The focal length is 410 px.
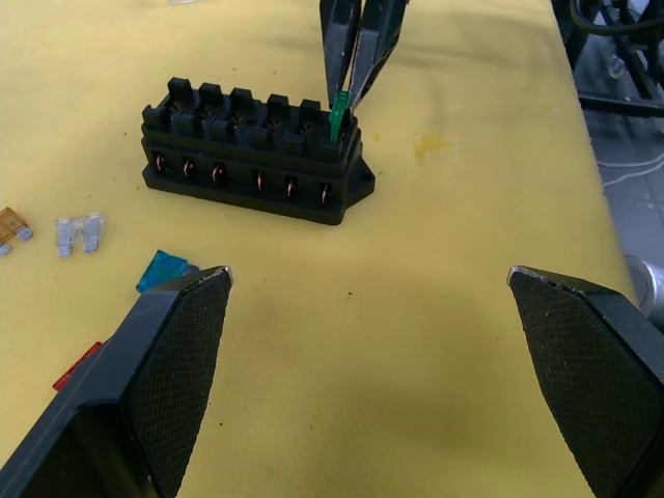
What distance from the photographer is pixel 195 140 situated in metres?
0.165

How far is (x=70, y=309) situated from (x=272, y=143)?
0.095m

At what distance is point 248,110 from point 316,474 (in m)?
0.139

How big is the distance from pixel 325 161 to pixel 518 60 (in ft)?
0.607

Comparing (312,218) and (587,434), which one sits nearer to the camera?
(587,434)

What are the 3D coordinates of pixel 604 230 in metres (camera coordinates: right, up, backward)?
(0.121, 0.006, -0.176)

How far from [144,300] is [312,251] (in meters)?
0.093

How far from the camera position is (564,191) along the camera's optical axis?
0.621 feet

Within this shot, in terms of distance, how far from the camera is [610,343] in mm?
66

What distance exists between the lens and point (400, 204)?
0.179 meters

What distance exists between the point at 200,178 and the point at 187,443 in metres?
0.125

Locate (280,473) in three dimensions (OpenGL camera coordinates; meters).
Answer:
(-0.013, -0.062, -0.109)

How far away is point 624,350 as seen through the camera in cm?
6.4

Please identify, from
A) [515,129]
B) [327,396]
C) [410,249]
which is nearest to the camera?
[327,396]

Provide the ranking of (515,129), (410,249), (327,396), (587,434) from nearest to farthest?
(587,434) → (327,396) → (410,249) → (515,129)

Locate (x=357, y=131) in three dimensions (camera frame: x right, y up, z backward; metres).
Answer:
(0.011, 0.048, -0.174)

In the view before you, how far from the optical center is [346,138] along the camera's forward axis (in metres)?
0.161

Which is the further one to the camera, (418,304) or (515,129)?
(515,129)

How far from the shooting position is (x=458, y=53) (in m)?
0.263

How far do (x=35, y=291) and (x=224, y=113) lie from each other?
9.9 centimetres

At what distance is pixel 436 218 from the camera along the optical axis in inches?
6.86

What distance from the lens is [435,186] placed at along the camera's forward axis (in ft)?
0.611

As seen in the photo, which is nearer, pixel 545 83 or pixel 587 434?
pixel 587 434
